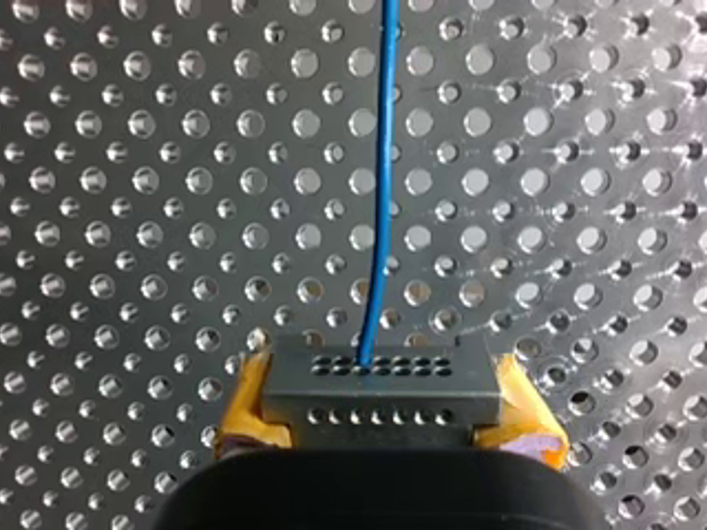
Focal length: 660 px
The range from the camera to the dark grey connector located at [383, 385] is 118 mm.
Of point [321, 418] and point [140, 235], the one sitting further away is point [140, 235].
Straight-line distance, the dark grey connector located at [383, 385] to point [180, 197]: 154 mm.
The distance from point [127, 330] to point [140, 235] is 38 mm.
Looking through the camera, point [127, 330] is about 260 mm away.
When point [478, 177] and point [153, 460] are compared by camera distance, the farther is point [153, 460].
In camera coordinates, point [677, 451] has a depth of 240 mm.
